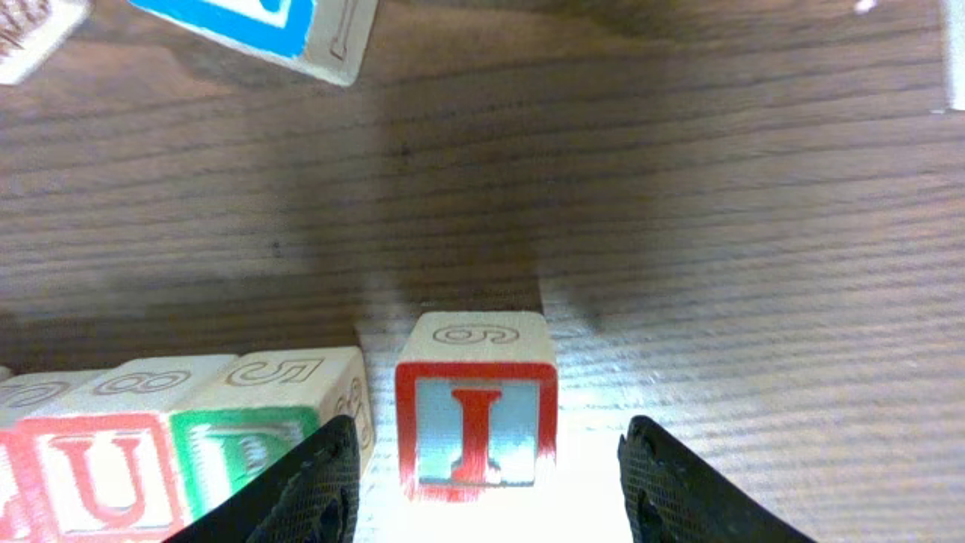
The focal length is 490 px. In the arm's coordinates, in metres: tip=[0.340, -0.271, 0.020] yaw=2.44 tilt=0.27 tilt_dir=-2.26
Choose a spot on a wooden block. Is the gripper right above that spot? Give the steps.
Wooden block: pixel (95, 435)
Where the gripper would land: (481, 445)
Gap right in the picture ≈ -0.076 m
Gap up in the picture ≈ 0.001 m
Picture right, in the arm's axes = (cos(yaw), sin(yaw)) = (cos(2.44), sin(2.44)) = (-0.764, 0.645)
Picture up, in the arm's axes = (-sin(yaw), cos(yaw)) = (-0.645, -0.764)
Move = gap right × picture right + gap up × picture up = -0.076 × (-0.764, 0.645) + 0.001 × (-0.645, -0.764) = (0.057, -0.050) m
Target = tip + move = (0.340, -0.271) + (0.057, -0.050) = (0.397, -0.321) m
Distance to move = √(0.057² + (-0.050)²) = 0.076 m
Lined up (within 0.02 m)? 0.076 ≥ 0.02, so no
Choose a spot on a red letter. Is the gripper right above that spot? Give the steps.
Red letter: pixel (477, 400)
Where the gripper would land: (481, 445)
Gap right in the picture ≈ -0.001 m
Gap up in the picture ≈ 0.011 m
Picture right, in the arm's axes = (cos(yaw), sin(yaw)) = (cos(2.44), sin(2.44)) = (-0.764, 0.645)
Picture up, in the arm's axes = (-sin(yaw), cos(yaw)) = (-0.645, -0.764)
Move = gap right × picture right + gap up × picture up = -0.001 × (-0.764, 0.645) + 0.011 × (-0.645, -0.764) = (-0.006, -0.009) m
Target = tip + move = (0.340, -0.271) + (-0.006, -0.009) = (0.334, -0.280) m
Distance to move = √((-0.006)² + (-0.009)²) = 0.011 m
Lined up (within 0.02 m)? 0.011 < 0.02, so yes
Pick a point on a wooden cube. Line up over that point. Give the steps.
Wooden cube: pixel (32, 389)
Where the gripper would land: (481, 445)
Gap right in the picture ≈ -0.105 m
Gap up in the picture ≈ 0.002 m
Picture right, in the arm's axes = (cos(yaw), sin(yaw)) = (cos(2.44), sin(2.44)) = (-0.764, 0.645)
Picture up, in the arm's axes = (-sin(yaw), cos(yaw)) = (-0.645, -0.764)
Move = gap right × picture right + gap up × picture up = -0.105 × (-0.764, 0.645) + 0.002 × (-0.645, -0.764) = (0.079, -0.069) m
Target = tip + move = (0.340, -0.271) + (0.079, -0.069) = (0.419, -0.340) m
Distance to move = √(0.079² + (-0.069)²) = 0.105 m
Lined up before moving (within 0.02 m)? 0.105 ≥ 0.02, so no
